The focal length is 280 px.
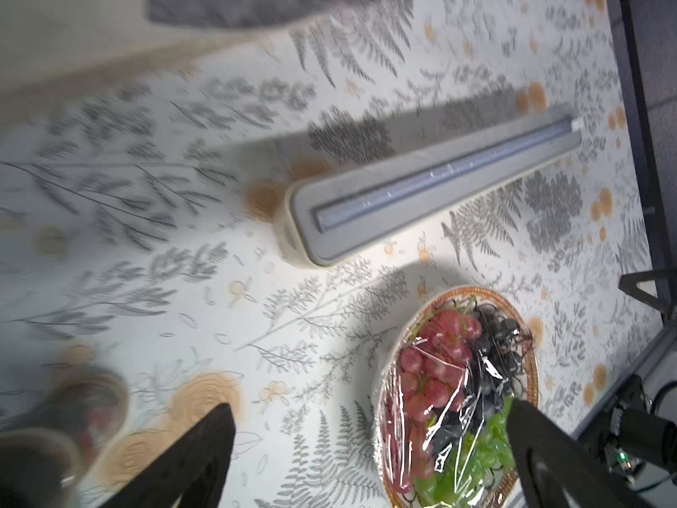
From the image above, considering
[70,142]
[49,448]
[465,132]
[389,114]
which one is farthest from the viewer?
[465,132]

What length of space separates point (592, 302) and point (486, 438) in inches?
12.35

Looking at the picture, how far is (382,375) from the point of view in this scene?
220 millimetres

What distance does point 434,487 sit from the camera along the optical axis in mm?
222

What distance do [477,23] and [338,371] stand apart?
0.40 m

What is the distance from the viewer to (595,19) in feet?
1.48

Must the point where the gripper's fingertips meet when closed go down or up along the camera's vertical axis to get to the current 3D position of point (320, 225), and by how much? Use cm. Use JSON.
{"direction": "up", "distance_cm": 6.6}

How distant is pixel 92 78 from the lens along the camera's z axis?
0.616 ft

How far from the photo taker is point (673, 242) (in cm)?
49.6

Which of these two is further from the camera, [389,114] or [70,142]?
[389,114]

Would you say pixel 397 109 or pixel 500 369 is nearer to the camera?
pixel 500 369

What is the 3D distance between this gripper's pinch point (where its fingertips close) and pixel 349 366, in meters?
0.16

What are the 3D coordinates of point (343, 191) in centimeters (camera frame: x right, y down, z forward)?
(0.5, -3.8, 18.6)

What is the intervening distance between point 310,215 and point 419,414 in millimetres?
169

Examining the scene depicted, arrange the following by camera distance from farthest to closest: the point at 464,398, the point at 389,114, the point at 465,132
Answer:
the point at 465,132
the point at 389,114
the point at 464,398

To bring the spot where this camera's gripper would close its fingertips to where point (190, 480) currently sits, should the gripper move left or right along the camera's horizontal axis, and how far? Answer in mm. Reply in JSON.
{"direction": "left", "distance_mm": 48}

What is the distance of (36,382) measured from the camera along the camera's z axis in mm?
177

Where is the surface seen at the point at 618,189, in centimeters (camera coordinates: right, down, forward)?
(49.8, -10.8, 45.4)

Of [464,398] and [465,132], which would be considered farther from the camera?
[465,132]

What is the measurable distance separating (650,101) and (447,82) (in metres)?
0.52

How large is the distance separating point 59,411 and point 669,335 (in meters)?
0.89

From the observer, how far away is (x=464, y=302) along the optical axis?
0.829 feet

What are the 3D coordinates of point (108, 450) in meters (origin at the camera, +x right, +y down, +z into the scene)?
(-0.134, 0.109, 0.185)

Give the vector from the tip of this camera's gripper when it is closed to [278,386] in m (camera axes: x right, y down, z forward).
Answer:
(-0.055, 0.045, 0.129)

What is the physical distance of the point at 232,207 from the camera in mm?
219

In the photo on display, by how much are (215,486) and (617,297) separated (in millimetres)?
614

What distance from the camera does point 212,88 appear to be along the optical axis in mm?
217
